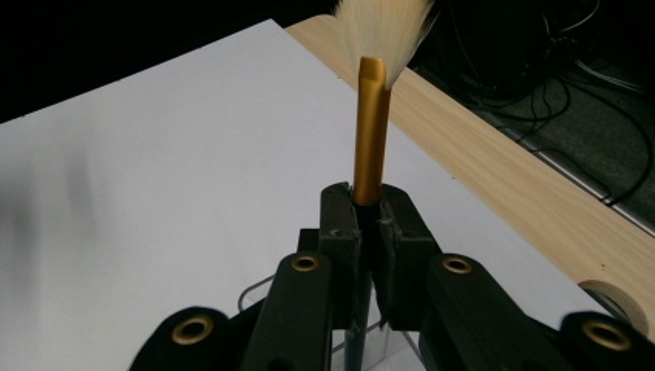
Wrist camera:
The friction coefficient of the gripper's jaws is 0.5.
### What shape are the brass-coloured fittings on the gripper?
They are round rings.

### From where this photo was taken, how far away is the spot at pixel 93,257?
Roughly 30.7 centimeters

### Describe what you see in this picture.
A black gripper is holding a brush with pale bristles and a gold-coloured metal part. Behind it is a plain white surface beside a light wood-toned edge. Dark cables lie on the floor at the upper right.

### Is the brush near 369,132 nearer the camera than the spot at pixel 437,78 is? Reply YES or NO.
YES

### From the camera's viewpoint, is the spot at pixel 475,45 closer in than the spot at pixel 34,146? Reply YES or NO.
NO

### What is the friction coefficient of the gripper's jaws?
The friction coefficient of the gripper's jaws is 0.5.

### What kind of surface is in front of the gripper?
It is a flat white surface with a light wood-toned surface along its edge.

